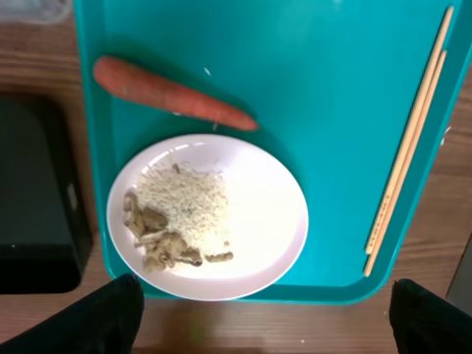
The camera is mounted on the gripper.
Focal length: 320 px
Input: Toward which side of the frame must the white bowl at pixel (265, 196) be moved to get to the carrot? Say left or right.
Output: Left
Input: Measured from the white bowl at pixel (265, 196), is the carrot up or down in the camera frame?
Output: Up
